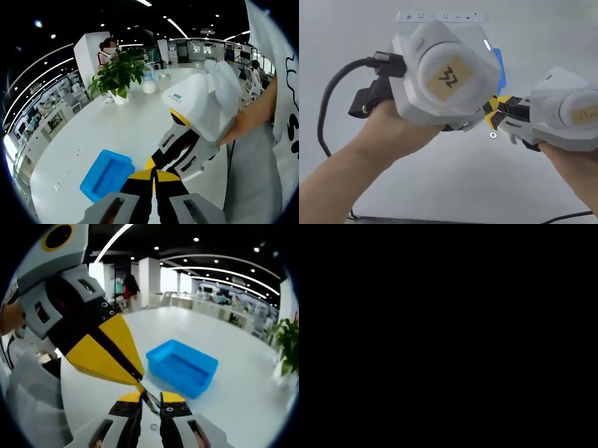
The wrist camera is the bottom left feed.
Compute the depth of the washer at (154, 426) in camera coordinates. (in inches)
5.5 in
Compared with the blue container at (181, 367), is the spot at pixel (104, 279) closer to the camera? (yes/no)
no
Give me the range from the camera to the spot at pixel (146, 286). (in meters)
3.097 m
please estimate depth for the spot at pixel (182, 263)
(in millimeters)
3073 mm
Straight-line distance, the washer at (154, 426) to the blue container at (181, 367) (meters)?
0.190 m
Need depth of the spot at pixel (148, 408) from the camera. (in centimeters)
17.6 cm
